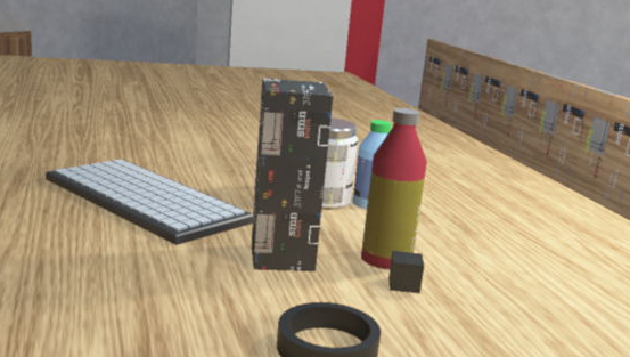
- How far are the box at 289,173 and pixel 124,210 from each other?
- 261 mm
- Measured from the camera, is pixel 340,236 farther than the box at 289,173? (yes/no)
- Yes
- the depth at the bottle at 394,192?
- 822 mm
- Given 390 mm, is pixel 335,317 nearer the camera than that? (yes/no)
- No
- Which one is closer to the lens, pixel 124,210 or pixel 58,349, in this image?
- Pixel 58,349
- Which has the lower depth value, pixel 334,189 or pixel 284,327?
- Pixel 284,327
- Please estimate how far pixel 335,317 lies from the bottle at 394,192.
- 188 mm
